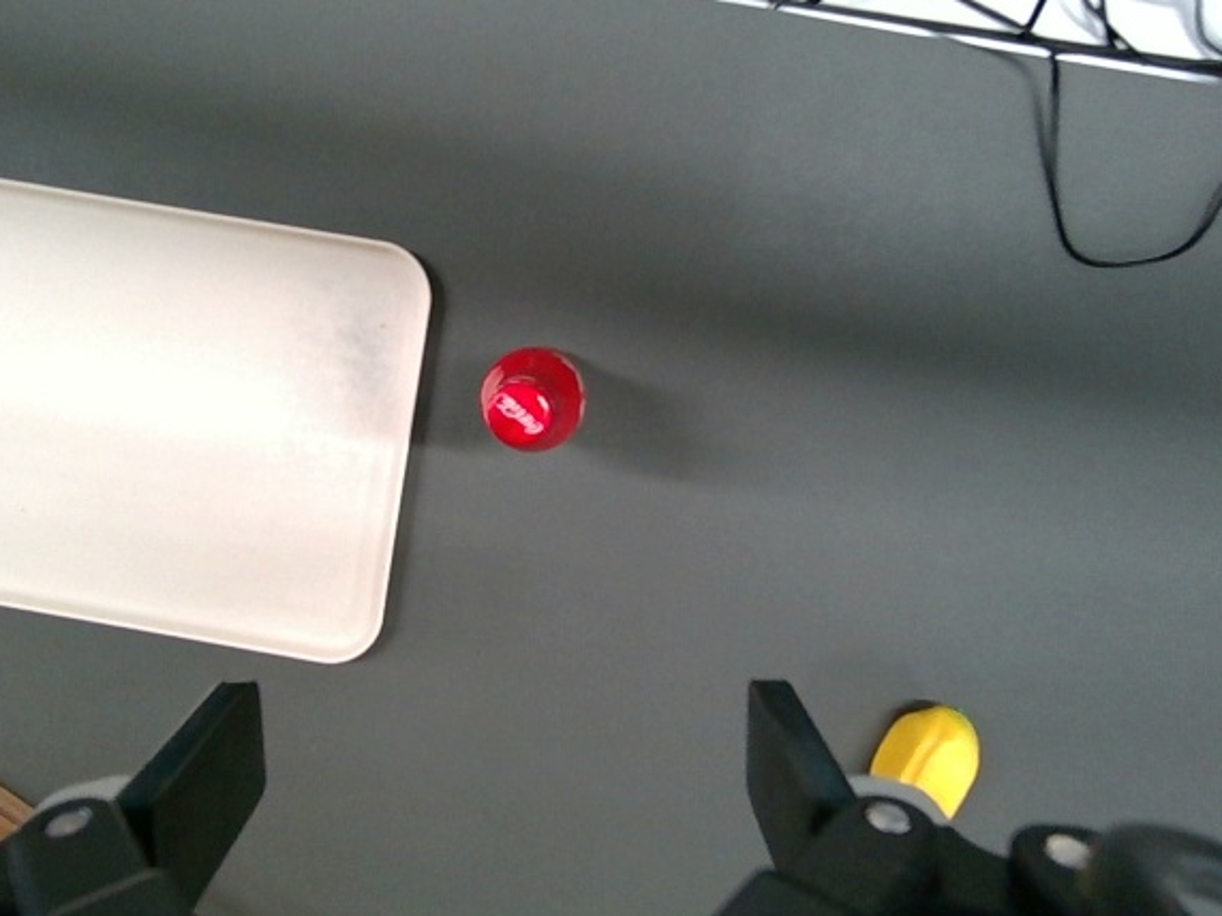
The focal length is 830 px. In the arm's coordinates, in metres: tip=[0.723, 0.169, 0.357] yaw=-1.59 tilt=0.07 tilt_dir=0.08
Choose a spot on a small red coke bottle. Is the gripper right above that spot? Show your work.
Small red coke bottle: pixel (533, 390)
Going straight down, the gripper lands at: (539, 462)
Error right in the picture: about 0.003 m
Error up in the picture: about 0.051 m
Picture right, in the arm's axes = (cos(yaw), sin(yaw)) = (cos(-1.59), sin(-1.59)) = (-0.019, -1.000)
Picture up, in the arm's axes = (-sin(yaw), cos(yaw)) = (1.000, -0.019)
Move = error right * picture right + error up * picture up = 0.003 * (-0.019, -1.000) + 0.051 * (1.000, -0.019) = (0.051, -0.004) m
Target = tip + move = (0.723, 0.169) + (0.051, -0.004) = (0.774, 0.165) m
Distance to move = sqrt(0.051^2 + (-0.004)^2) = 0.051 m
Lined up (within 0.02 m)? 0.051 >= 0.02, so no
